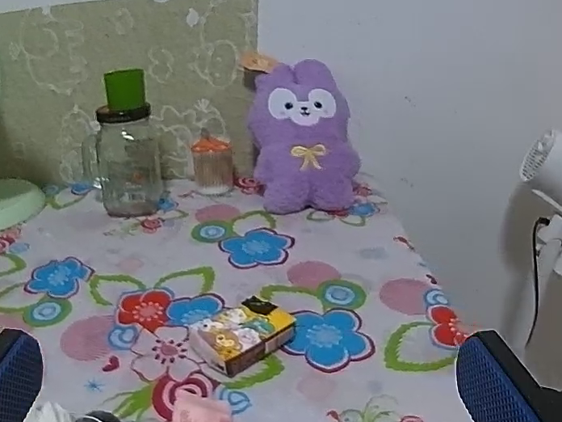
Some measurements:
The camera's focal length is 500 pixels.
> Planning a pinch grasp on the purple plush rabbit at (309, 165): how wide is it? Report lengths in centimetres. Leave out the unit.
12.1
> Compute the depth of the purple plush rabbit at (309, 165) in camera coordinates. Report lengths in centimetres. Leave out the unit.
62.4
